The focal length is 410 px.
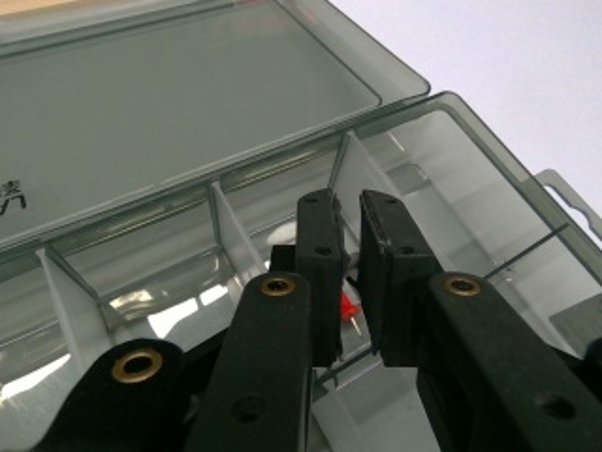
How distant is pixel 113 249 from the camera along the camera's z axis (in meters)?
0.147

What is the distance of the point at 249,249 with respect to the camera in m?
0.112

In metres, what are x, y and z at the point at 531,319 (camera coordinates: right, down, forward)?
(0.090, 0.036, 0.155)

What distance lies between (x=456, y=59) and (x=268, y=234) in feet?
0.495

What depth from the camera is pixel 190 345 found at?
0.137 metres

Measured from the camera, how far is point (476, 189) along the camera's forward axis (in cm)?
15.6

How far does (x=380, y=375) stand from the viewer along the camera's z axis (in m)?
0.139

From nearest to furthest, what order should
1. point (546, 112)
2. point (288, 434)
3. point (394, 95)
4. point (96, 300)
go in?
point (288, 434) < point (96, 300) < point (394, 95) < point (546, 112)

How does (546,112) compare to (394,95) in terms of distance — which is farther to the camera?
(546,112)

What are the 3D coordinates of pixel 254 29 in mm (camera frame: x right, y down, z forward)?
(-22, -97, 202)

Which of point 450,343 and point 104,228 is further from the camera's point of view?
point 104,228

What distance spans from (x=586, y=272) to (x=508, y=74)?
138mm

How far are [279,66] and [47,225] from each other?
4.53 inches

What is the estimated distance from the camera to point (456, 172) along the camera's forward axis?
0.534 ft

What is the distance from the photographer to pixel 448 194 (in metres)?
0.173

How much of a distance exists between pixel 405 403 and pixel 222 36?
0.587 feet

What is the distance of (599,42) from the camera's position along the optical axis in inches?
9.74

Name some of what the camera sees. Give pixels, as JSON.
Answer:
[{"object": "red push pin", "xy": [348, 307]}]
